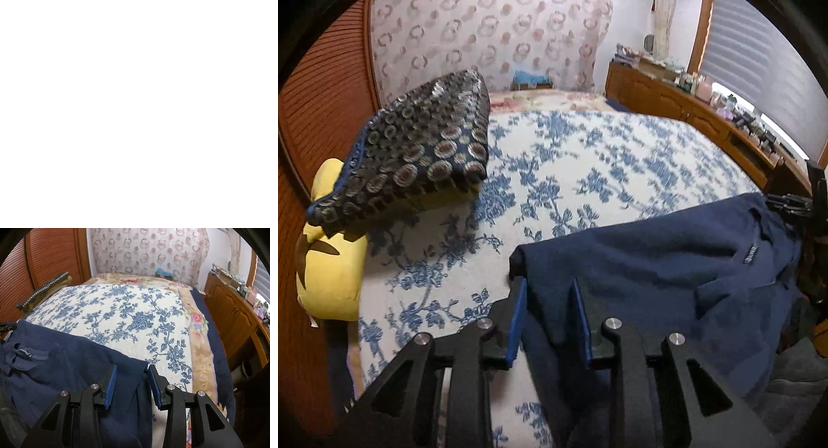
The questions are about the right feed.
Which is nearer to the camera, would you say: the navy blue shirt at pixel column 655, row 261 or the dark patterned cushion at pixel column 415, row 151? It looks like the dark patterned cushion is nearer.
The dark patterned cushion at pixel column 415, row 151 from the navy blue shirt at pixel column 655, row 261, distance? Just about 19.8 cm.
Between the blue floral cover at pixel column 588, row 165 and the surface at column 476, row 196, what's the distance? 13.9 cm
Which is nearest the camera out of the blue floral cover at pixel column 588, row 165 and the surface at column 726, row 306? The surface at column 726, row 306 is the nearer one.
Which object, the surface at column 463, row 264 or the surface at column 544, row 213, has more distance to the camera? The surface at column 544, row 213, by depth.
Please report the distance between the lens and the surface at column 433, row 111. Somewhere near 17.5 cm.
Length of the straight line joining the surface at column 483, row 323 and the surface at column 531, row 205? It comes to 13.4 cm.
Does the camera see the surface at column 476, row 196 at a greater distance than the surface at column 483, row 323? Yes.
